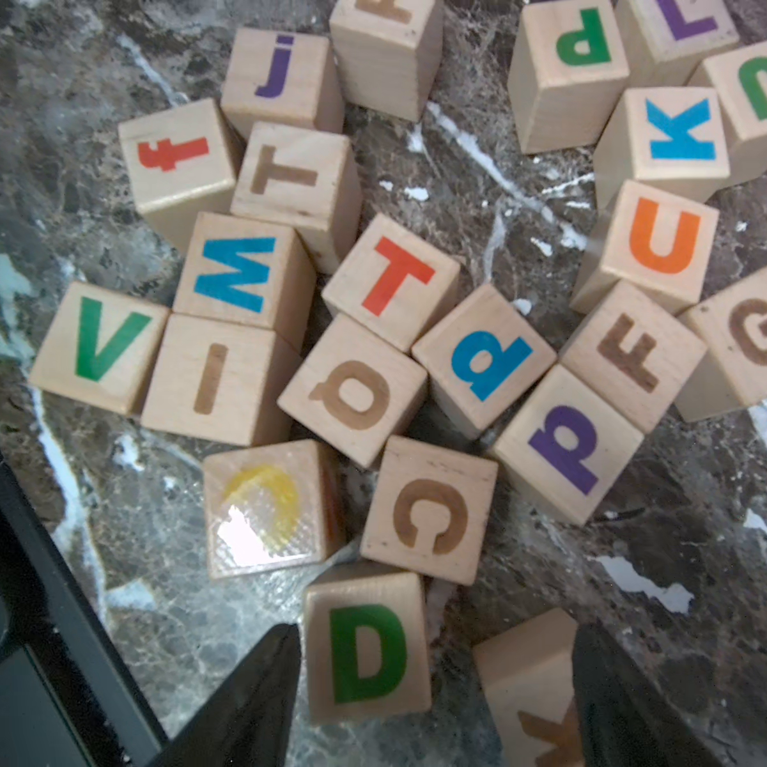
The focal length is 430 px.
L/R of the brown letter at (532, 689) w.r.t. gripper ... right
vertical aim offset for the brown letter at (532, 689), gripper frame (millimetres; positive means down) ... 18
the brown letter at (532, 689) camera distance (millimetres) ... 104
